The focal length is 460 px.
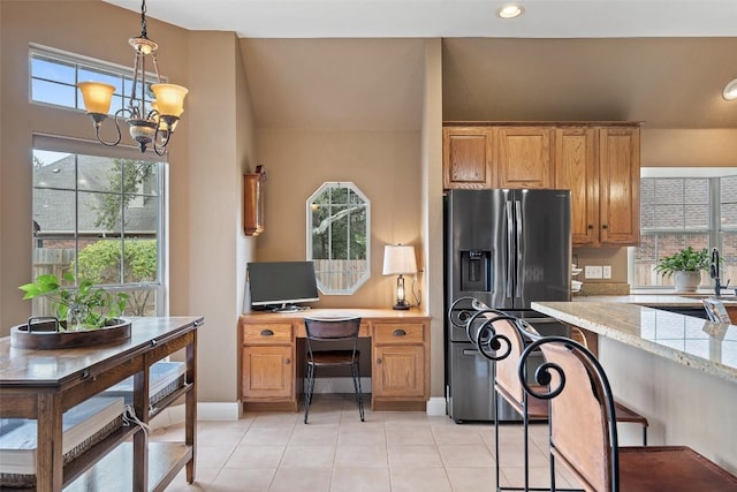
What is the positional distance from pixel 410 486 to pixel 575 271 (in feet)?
8.40

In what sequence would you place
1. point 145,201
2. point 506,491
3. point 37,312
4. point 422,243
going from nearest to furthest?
point 506,491
point 37,312
point 145,201
point 422,243

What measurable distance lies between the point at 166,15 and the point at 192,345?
2.46m

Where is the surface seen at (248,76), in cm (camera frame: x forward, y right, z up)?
(400, -105, 148)

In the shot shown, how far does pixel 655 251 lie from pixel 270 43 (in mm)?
4125

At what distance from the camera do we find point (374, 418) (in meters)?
3.72

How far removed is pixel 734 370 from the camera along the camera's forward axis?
991mm

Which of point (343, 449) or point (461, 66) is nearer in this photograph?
point (343, 449)

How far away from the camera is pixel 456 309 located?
366cm

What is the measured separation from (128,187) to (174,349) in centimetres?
162

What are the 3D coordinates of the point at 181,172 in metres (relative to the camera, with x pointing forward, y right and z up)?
(3.64, -1.49, 0.59)

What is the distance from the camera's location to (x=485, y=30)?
12.1ft

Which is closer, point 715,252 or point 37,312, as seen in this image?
point 37,312

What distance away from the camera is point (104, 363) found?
1.69m

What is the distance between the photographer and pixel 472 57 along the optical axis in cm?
394

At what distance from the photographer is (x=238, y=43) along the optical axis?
3.77m

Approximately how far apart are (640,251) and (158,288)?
4438 millimetres

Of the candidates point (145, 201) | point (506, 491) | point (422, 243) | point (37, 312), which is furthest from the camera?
point (422, 243)

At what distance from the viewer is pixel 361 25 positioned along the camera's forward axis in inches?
142

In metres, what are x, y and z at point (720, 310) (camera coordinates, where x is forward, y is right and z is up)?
(1.61, 1.24, -0.23)

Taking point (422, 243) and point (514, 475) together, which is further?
point (422, 243)

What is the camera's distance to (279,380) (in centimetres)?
379

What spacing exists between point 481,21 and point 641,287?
296 centimetres
